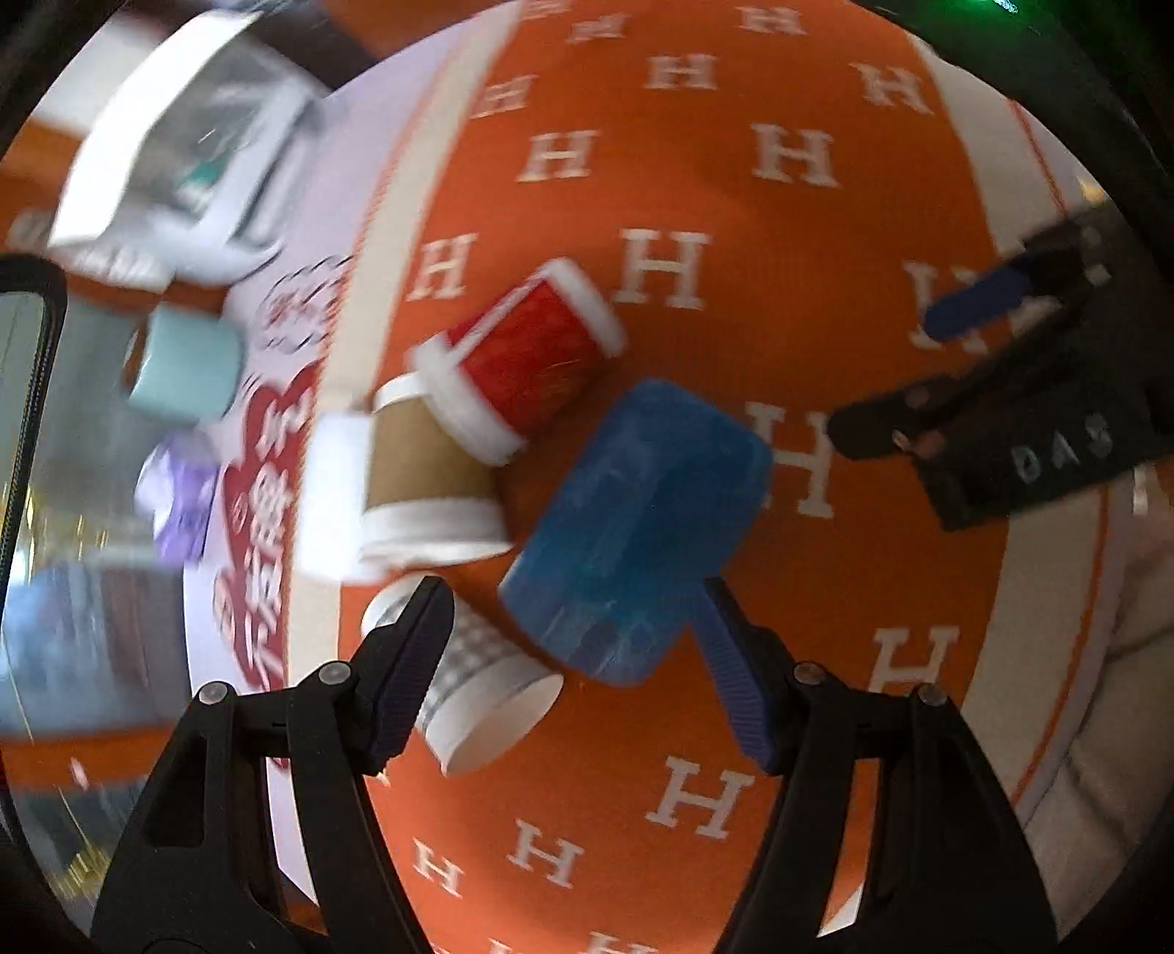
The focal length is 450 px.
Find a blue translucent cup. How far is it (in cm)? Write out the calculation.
Location: (638, 529)
Edge pixels: (556, 658), (718, 410)
Span in the image = √((718 - 556)² + (658 - 410)²) = 296 px
Physical span ≈ 11.3 cm
Distance from the camera = focal length · physical span / span in the image = 450 · 11.3 / 296 = 17.2 cm
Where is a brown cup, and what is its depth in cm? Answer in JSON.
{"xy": [425, 478], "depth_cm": 19.3}
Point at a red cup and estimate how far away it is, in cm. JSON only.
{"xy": [535, 360], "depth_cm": 18.2}
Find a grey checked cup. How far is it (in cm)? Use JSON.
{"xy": [478, 682], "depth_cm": 17.2}
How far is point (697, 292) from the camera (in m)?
0.213
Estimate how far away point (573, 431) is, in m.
0.232
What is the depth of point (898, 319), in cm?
17.2
